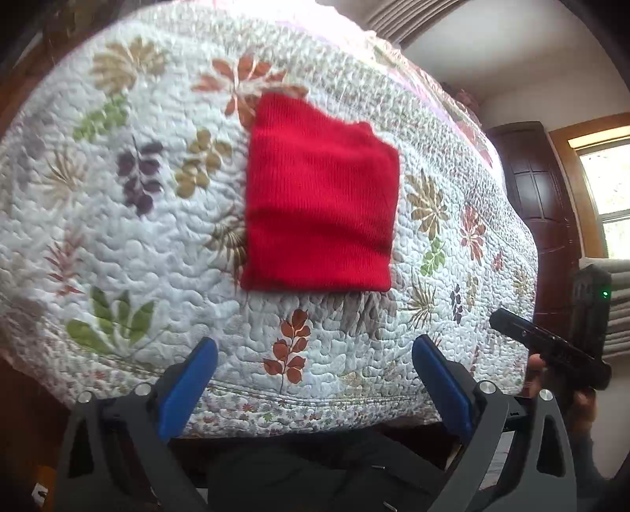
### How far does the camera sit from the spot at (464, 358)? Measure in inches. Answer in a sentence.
In this image, the depth of the spot at (464, 358) is roughly 18.8 in.

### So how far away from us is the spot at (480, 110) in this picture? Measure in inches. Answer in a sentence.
In camera coordinates, the spot at (480, 110) has a depth of 54.2 in.

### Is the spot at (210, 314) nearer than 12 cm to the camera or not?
No

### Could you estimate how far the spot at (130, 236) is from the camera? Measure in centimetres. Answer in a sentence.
The camera sees the spot at (130, 236) at a depth of 21.4 cm.

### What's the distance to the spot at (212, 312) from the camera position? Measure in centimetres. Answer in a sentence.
In camera coordinates, the spot at (212, 312) has a depth of 26.8 cm.

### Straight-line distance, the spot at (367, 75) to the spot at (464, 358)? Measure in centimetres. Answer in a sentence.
The spot at (464, 358) lies at a distance from the spot at (367, 75) of about 69.0 cm.

